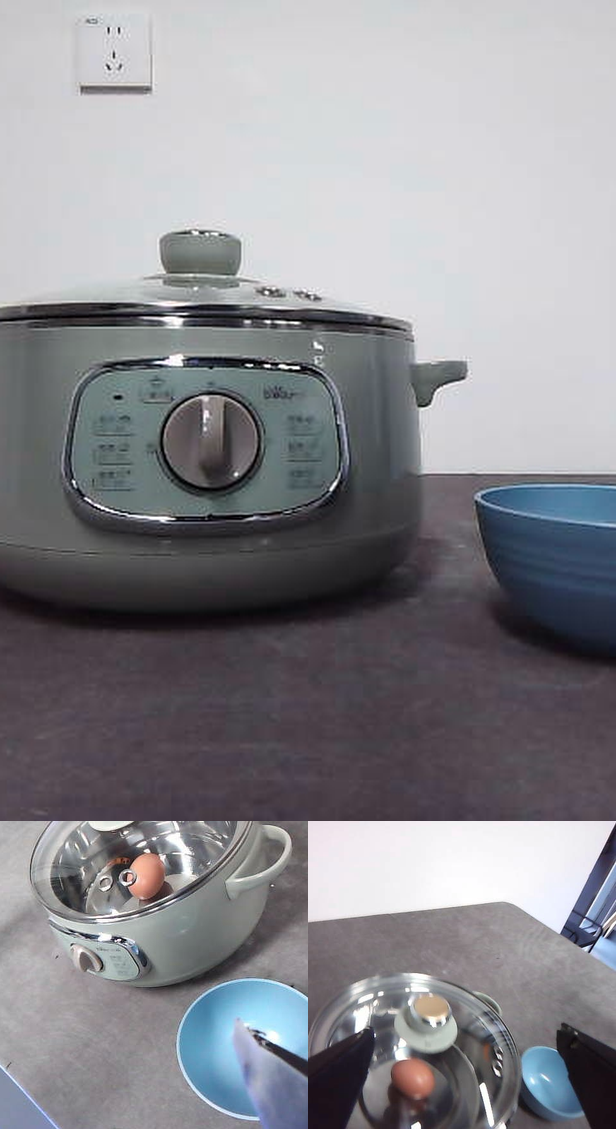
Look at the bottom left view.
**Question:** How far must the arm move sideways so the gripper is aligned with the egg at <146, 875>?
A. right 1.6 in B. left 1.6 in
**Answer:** A

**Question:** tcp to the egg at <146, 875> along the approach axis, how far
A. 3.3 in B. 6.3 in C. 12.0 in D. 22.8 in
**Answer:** C

